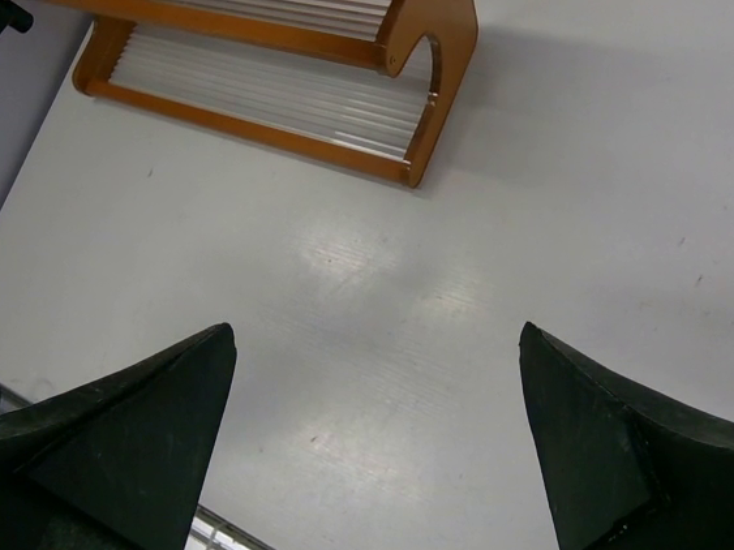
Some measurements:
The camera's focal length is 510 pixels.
What's the depth to the surface at column 344, row 291? No need to be exact.
53 cm.
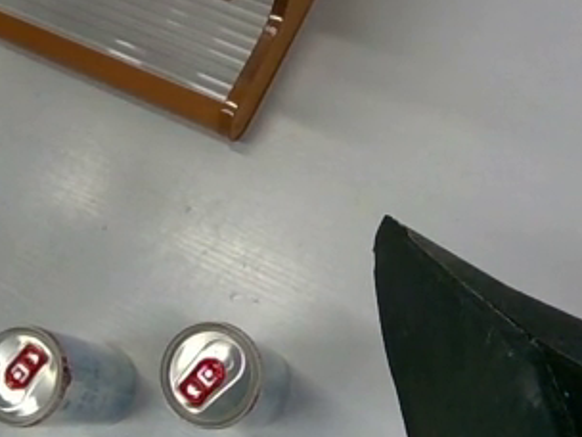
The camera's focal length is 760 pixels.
What's the depth to the surface at column 4, row 376? No need to be exact.
39 cm.
